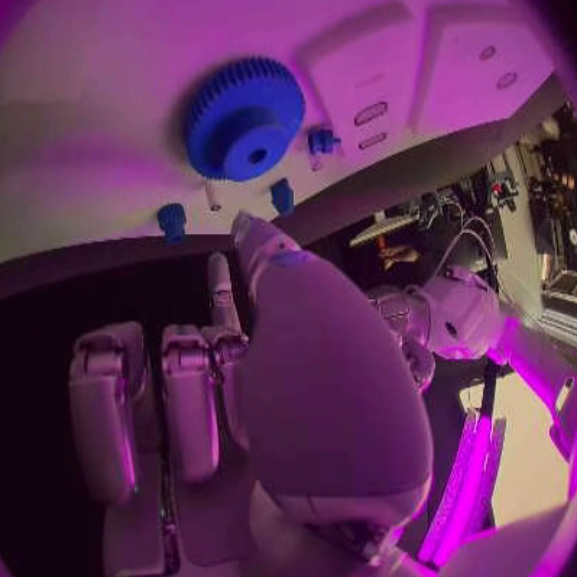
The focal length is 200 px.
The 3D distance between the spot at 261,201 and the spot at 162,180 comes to 0.117 metres.
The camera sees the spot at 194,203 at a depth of 0.142 metres.
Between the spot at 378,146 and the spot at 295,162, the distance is 0.077 metres.
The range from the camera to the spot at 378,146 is 0.151 metres.
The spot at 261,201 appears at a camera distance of 0.203 metres.
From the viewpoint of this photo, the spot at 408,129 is 0.132 metres away.
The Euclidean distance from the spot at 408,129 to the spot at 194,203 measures 0.189 metres.
